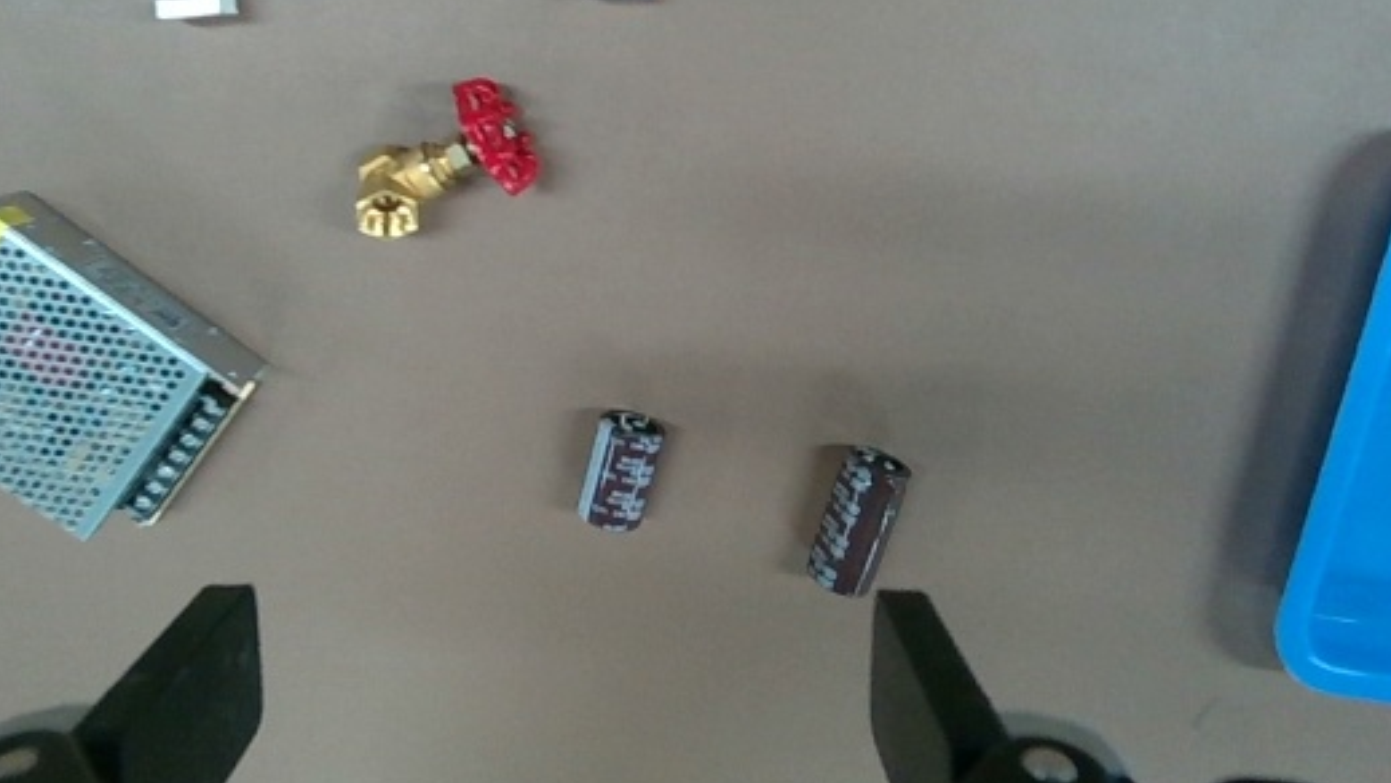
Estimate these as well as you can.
The breadth of the capacitor at pixel <864, 508> is about 2.8 centimeters.
At full length, the capacitor at pixel <864, 508> measures close to 6.6 centimeters.
From the lens, the valve is about 42.5 centimeters away.
Measured in 3D, the distance from the capacitor at pixel <864, 508> to the valve at pixel <403, 175> is 24.5 centimeters.
